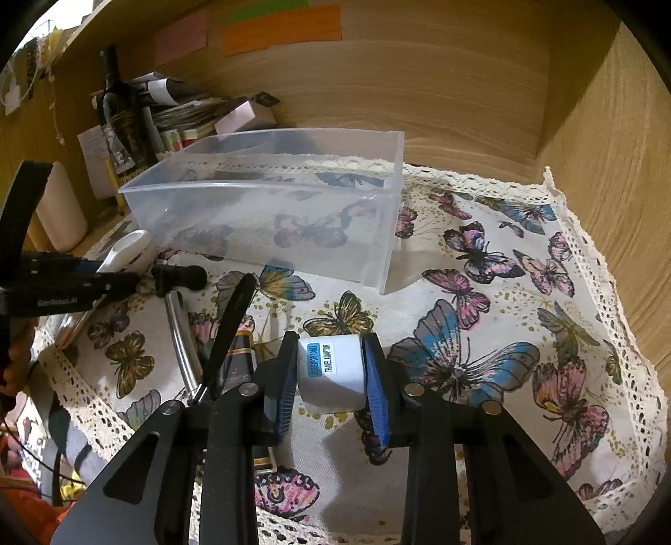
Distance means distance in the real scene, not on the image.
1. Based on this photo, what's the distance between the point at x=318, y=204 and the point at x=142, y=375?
My estimate is 162 millimeters.
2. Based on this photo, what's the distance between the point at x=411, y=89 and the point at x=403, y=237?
My estimate is 250 millimeters.
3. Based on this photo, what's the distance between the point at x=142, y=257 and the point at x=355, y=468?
My estimate is 233 millimeters.
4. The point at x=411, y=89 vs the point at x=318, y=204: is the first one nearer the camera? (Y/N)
N
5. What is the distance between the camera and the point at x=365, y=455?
About 104 millimeters.
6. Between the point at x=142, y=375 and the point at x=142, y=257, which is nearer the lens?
the point at x=142, y=375
